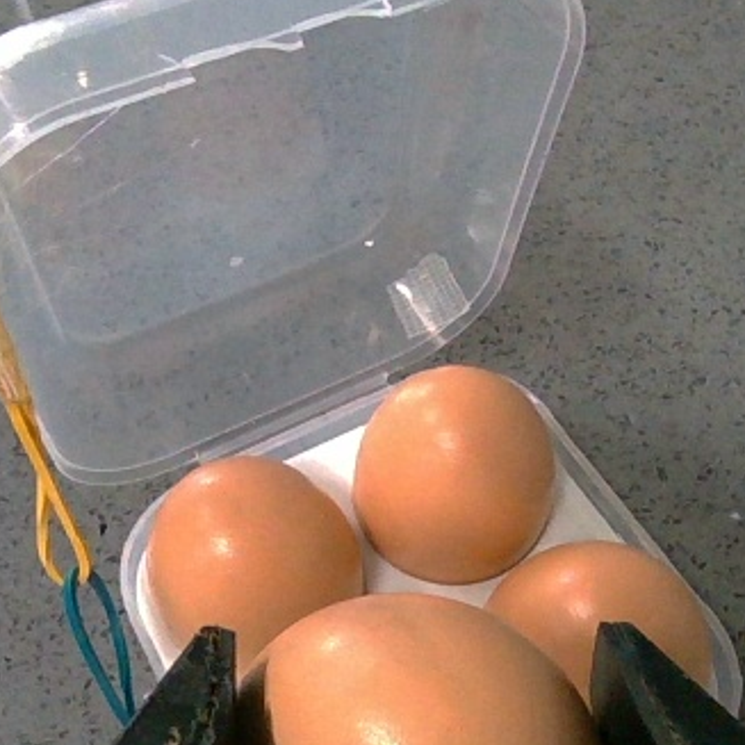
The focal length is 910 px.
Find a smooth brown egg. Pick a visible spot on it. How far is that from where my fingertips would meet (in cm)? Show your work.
Where the fingertips would meet: pixel (392, 657), depth ≈ 10.0 cm
Smooth brown egg: pixel (452, 465), depth ≈ 17.6 cm
Forward = object depth − fingertip depth = 17.6 − 10.0 = 7.6 cm
Right of the fingertips ≈ 1.8 cm
Down from the fingertips ≈ -2.0 cm
Total distance = √(forward² + right² + down²) = √(7.6² + 1.8² + (-2.0)²) = 8.1 cm
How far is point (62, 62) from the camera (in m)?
0.110
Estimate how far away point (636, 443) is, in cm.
24.5
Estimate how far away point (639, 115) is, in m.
0.323
